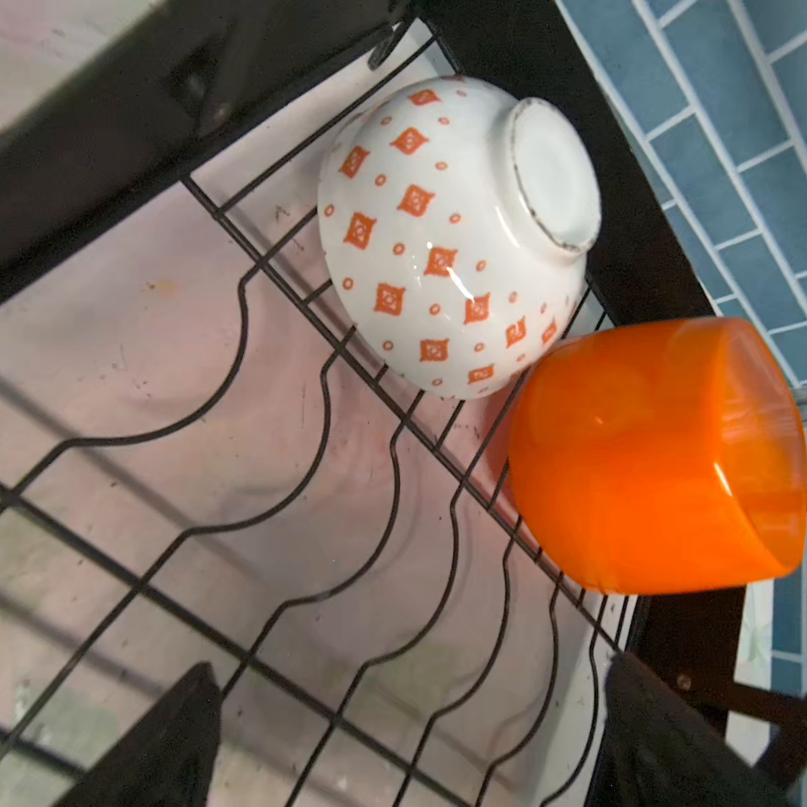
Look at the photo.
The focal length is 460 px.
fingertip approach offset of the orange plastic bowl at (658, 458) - 77 mm.
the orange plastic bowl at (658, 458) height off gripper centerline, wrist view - Up 4 mm.
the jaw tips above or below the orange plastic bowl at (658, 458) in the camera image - Below.
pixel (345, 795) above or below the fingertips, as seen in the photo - Below.
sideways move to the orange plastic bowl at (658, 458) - Right 91 mm.
